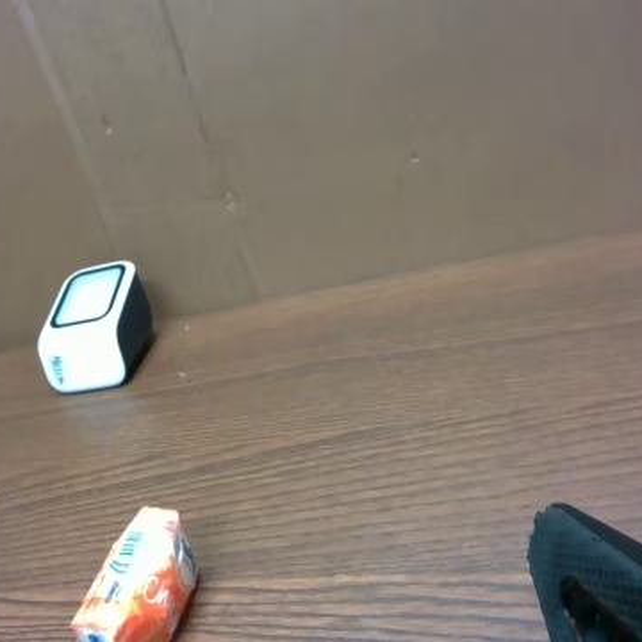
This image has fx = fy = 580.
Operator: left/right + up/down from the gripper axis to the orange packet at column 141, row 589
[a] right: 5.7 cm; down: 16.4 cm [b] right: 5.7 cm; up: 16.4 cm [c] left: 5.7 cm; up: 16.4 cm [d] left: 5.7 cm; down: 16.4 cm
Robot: [d]
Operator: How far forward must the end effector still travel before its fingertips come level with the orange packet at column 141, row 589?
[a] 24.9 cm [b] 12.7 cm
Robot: [b]
